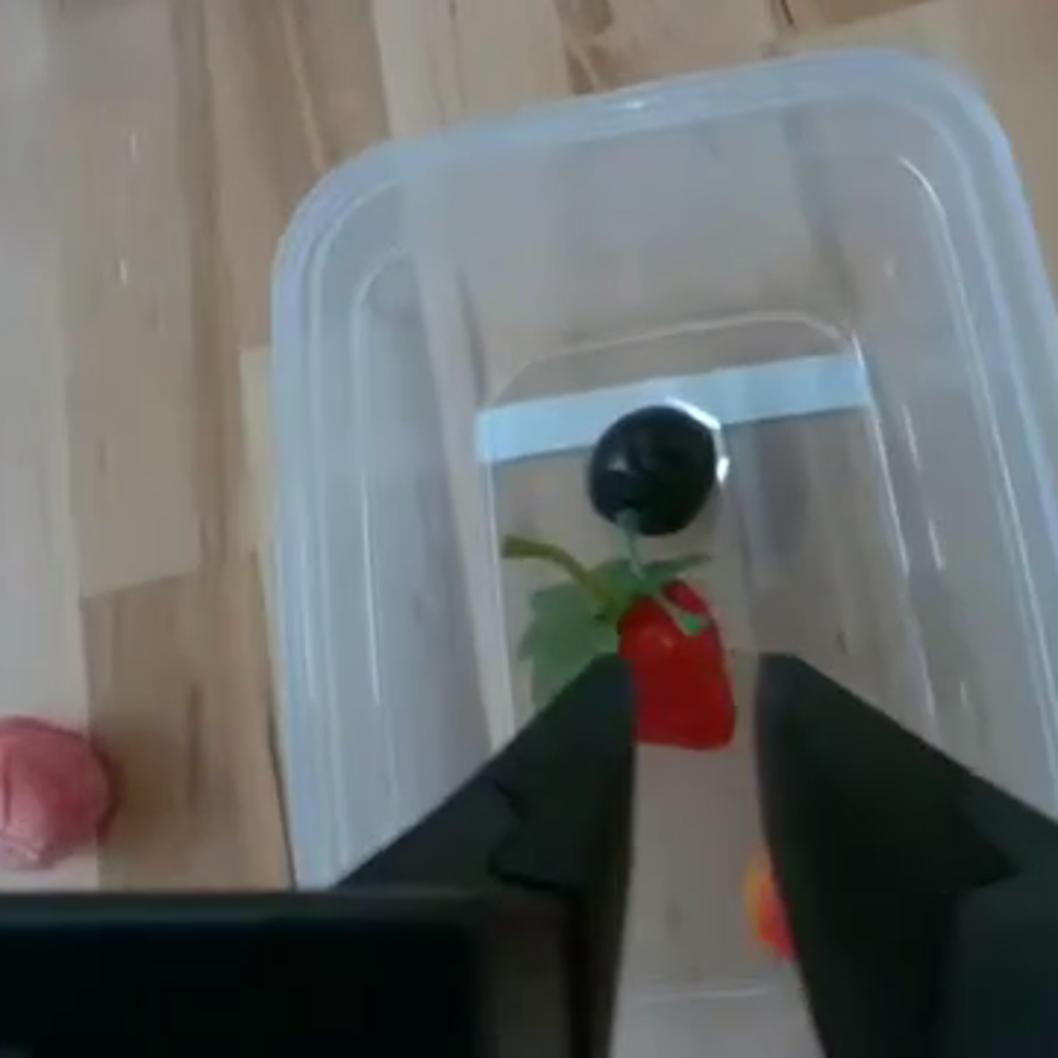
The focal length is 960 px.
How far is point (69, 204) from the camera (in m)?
0.236
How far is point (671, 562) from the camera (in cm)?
19.0
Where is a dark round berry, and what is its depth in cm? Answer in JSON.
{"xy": [656, 465], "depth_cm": 18.1}
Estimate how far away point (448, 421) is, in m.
0.210
